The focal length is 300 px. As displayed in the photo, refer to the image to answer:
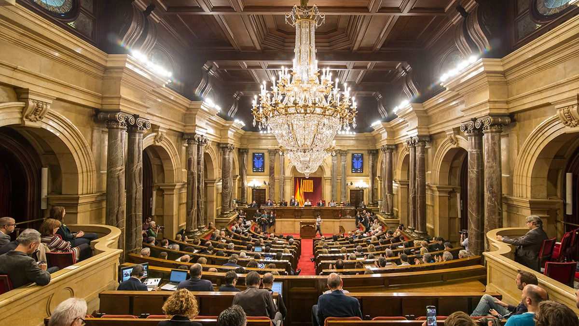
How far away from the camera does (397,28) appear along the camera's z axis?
10.8m

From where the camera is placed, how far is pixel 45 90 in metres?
6.02

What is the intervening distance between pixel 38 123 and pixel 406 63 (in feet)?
41.0

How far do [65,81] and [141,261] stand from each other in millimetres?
4547

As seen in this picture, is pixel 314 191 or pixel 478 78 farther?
pixel 314 191

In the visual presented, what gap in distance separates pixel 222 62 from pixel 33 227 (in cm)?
893

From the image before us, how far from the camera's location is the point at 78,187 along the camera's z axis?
23.2ft

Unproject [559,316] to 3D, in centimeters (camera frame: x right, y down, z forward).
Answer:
(226, 128, 250)

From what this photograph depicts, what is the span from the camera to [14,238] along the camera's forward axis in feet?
22.8

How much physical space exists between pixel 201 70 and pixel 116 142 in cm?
603

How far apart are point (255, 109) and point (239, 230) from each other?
7.41 m

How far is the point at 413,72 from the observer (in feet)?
41.2

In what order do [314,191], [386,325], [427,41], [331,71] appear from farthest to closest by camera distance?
[314,191]
[331,71]
[427,41]
[386,325]

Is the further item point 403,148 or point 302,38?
point 403,148

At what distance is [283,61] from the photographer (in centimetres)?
1274

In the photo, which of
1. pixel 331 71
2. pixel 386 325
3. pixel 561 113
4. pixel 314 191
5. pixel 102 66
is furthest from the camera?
pixel 314 191

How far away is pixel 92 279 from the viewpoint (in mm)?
4918

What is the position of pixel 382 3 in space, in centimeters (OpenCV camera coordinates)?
(270, -463, 870)

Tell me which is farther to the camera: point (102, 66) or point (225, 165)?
point (225, 165)

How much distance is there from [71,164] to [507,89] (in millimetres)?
10936

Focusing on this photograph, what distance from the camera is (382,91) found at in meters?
17.9

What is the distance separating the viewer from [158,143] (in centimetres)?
1044

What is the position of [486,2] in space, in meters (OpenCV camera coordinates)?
(5.17, -4.23, 7.87)
